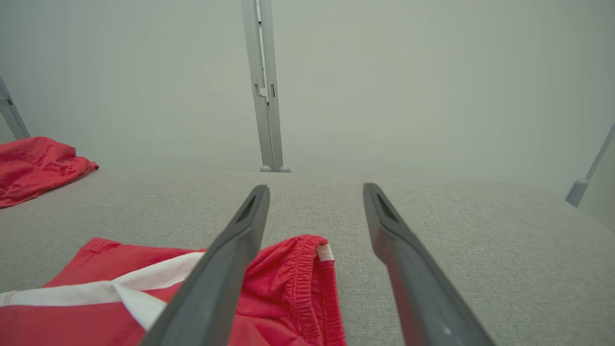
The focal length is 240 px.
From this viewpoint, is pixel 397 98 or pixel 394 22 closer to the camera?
pixel 394 22

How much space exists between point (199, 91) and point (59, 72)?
1.689 ft

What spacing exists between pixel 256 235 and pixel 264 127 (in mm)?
695

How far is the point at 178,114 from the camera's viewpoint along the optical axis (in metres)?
0.773

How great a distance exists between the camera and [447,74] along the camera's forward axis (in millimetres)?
615

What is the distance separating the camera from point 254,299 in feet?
0.677

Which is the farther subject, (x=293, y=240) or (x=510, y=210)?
(x=510, y=210)

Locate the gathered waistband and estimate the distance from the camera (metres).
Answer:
(307, 269), 0.197 metres

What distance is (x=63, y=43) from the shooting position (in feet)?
2.348

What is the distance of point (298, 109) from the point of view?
712mm

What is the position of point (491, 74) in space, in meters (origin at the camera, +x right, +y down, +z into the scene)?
(0.480, -0.254, 0.600)

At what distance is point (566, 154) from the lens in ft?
2.160

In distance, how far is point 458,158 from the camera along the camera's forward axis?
709 mm

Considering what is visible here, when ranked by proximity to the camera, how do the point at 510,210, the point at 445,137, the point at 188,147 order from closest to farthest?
the point at 510,210
the point at 445,137
the point at 188,147

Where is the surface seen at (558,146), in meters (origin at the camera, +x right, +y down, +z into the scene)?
(0.721, -0.075, 0.651)

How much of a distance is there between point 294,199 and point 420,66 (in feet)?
1.680

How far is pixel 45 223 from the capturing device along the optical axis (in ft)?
1.116

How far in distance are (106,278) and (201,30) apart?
66.5 cm
